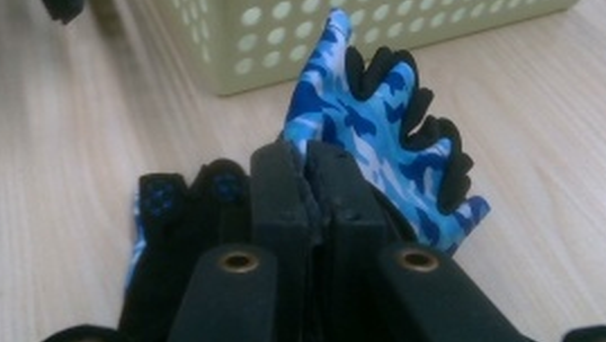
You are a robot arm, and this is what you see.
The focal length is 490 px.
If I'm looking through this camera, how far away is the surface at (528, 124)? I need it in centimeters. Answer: Around 27.9 cm.
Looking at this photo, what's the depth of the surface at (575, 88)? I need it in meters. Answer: Around 0.303 m.
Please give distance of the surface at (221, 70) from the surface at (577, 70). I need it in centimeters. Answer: Around 22.0 cm.
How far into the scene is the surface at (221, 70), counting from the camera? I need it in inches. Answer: Around 9.2 in.
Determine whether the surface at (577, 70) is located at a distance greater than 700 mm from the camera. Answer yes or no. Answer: No.
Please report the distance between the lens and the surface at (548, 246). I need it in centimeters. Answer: Around 23.7 cm.
